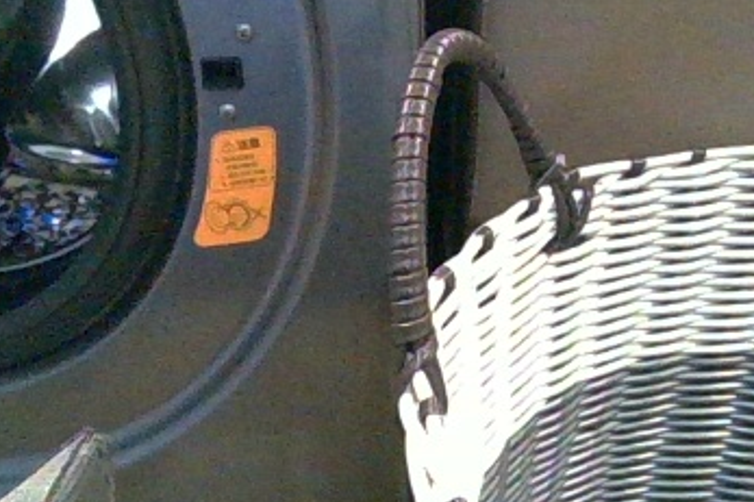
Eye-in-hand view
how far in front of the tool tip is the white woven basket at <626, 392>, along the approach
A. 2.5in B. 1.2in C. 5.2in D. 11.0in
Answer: D. 11.0in
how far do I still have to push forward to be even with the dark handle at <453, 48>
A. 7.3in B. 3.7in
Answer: A. 7.3in
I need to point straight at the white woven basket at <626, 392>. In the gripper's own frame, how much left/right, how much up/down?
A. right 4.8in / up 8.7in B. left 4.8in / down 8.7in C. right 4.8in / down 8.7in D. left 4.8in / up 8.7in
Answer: C. right 4.8in / down 8.7in
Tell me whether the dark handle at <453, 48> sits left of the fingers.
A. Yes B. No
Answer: B. No
